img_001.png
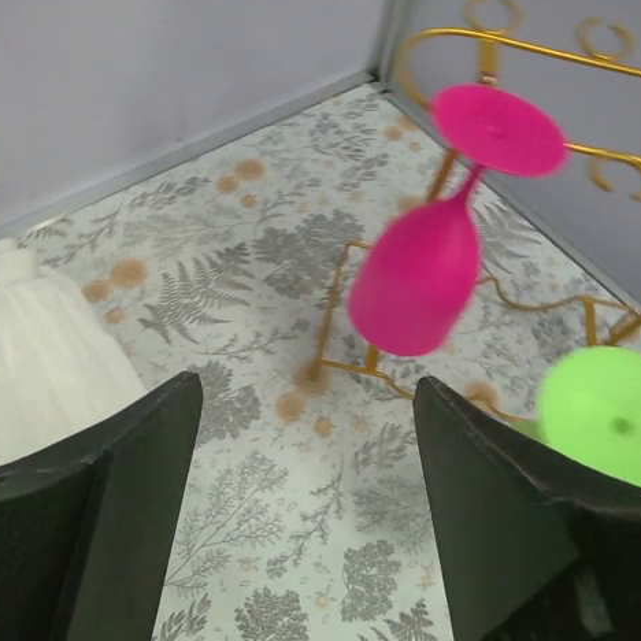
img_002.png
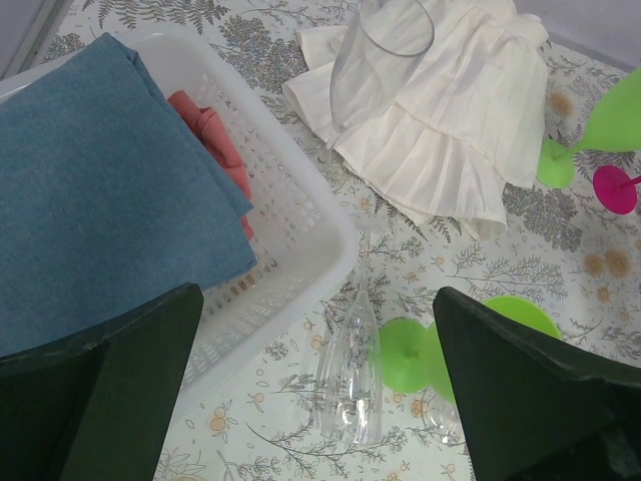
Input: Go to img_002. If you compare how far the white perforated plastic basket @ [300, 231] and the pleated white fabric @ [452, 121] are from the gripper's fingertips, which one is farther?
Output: The pleated white fabric
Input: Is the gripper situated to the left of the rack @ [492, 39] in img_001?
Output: Yes
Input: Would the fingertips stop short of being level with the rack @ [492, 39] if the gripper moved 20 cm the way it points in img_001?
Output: Yes
